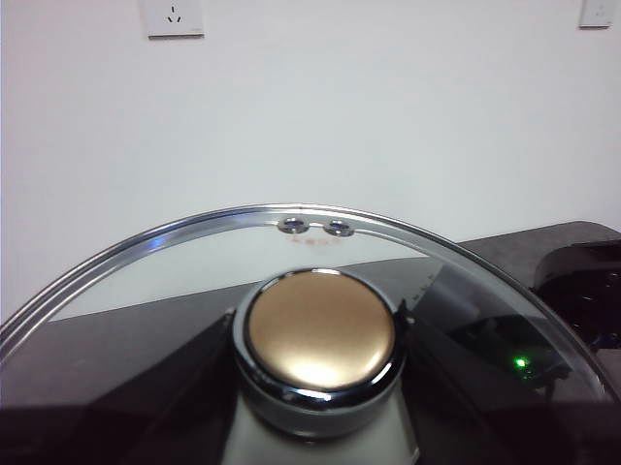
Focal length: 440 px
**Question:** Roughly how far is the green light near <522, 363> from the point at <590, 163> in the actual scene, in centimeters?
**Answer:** Around 109.9 centimeters

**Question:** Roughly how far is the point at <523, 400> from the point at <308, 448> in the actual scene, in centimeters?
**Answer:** Around 5.0 centimeters

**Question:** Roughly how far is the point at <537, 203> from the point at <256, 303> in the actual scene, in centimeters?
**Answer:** Around 111.6 centimeters

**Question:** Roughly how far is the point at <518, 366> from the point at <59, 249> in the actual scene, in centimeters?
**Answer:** Around 78.4 centimeters

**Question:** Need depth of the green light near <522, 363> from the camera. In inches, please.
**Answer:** Around 6.4 inches

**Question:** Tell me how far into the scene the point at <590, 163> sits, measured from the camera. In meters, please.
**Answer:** Around 1.069 meters

